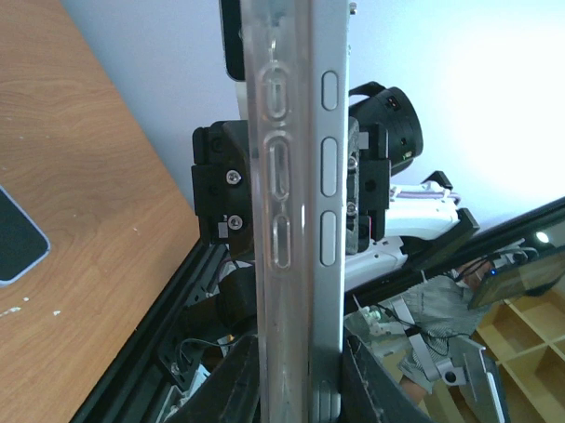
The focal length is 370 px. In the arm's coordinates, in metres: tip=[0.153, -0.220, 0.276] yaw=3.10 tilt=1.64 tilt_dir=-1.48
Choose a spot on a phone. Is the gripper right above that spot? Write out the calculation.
Phone: pixel (23, 242)
Spot straight below the gripper: left of the image
Gap right in the image: about -0.081 m (measured in the arm's xy plane; from this camera angle, the point appears right of the landing spot)
Gap up in the image: about 0.238 m
Image right, in the arm's axes = (cos(yaw), sin(yaw)) = (cos(3.10), sin(3.10)) = (-0.999, 0.042)
Image up, in the arm's axes = (-sin(yaw), cos(yaw)) = (-0.042, -0.999)
Move = gap right * image right + gap up * image up = -0.081 * (-0.999, 0.042) + 0.238 * (-0.042, -0.999) = (0.071, -0.241) m
Target = tip + move = (0.153, -0.220) + (0.071, -0.241) = (0.224, -0.461) m
Length of the move = sqrt(0.071^2 + (-0.241)^2) = 0.251 m
Lined up (within 0.02 m)? 0.251 >= 0.02, so no
